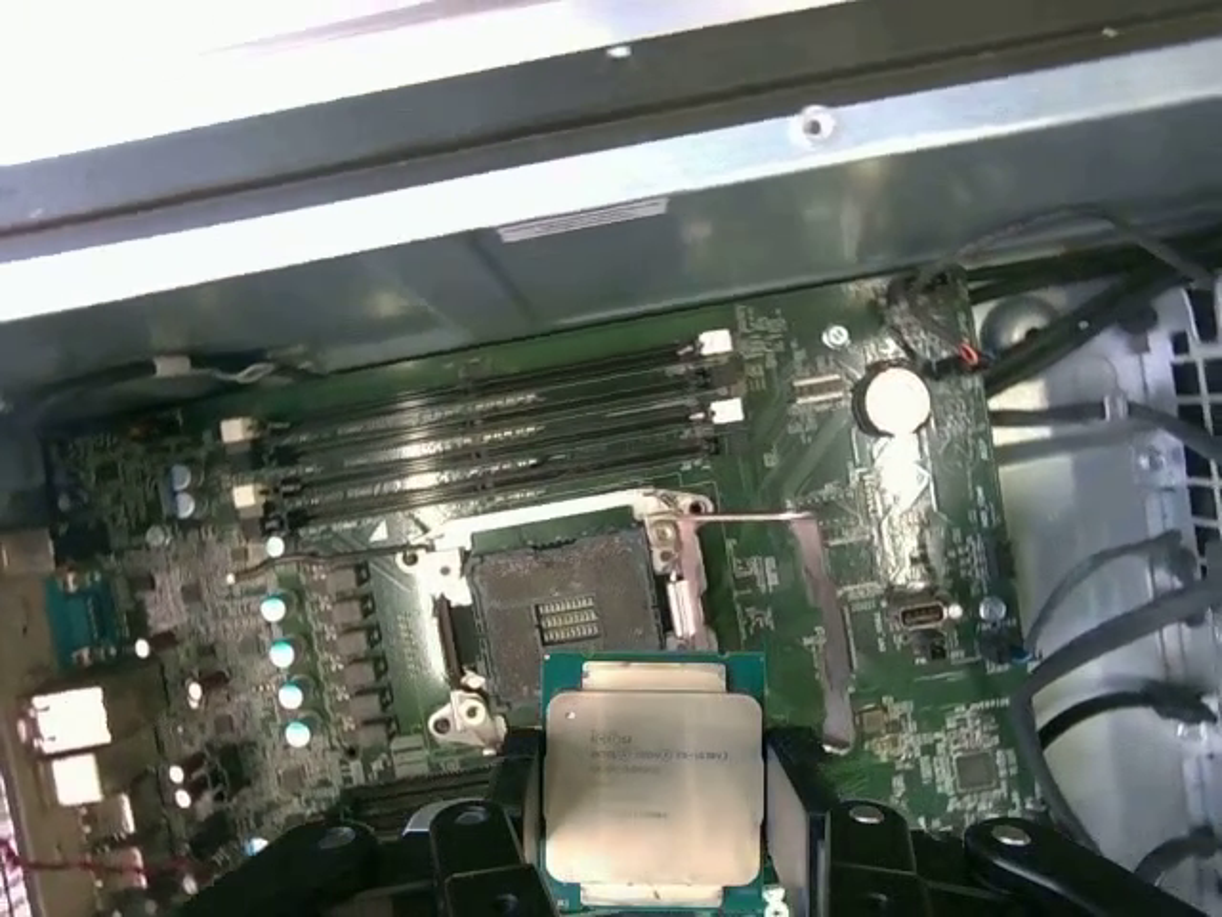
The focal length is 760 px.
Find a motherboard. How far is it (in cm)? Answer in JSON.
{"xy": [898, 575], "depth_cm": 24.4}
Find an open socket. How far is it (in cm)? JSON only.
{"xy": [564, 612], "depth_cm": 24.4}
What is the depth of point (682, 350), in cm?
23.8
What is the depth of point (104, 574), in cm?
25.1
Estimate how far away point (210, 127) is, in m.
0.092
